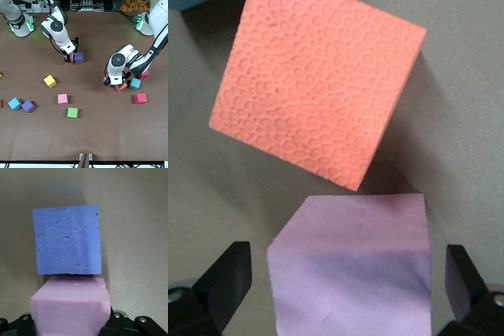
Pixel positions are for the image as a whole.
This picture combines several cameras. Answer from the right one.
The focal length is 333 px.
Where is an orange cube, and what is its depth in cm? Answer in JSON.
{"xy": [318, 79], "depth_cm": 11.3}
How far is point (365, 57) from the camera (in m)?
0.110
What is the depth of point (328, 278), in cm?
12.4
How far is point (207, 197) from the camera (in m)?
0.196
